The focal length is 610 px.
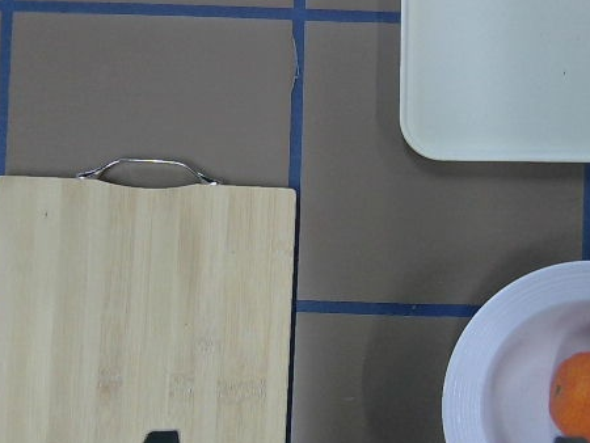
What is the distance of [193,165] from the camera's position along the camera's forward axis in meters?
0.502

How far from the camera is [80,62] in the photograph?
1.675 feet

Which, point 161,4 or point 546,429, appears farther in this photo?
point 161,4

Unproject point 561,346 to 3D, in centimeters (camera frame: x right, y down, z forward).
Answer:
(20.7, 9.7, 46.5)

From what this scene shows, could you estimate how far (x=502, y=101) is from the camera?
499 millimetres

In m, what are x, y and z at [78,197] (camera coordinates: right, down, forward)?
(-0.175, -0.019, 0.493)

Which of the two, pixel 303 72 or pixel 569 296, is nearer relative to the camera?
pixel 569 296

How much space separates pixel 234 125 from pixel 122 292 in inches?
6.41

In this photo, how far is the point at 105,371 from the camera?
0.480 m

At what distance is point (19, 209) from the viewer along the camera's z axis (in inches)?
19.44

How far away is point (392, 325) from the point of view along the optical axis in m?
0.490

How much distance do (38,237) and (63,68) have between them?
0.141 meters

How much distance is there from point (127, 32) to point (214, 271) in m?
0.211

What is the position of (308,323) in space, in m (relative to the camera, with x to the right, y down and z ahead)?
(0.011, 0.083, 0.491)

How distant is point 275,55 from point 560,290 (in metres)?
0.292

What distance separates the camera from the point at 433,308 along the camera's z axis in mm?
491

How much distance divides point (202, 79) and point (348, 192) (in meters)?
0.151

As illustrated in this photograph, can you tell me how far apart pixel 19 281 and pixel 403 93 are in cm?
34.4

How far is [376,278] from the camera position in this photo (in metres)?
0.493

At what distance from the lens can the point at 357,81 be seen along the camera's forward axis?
19.86 inches
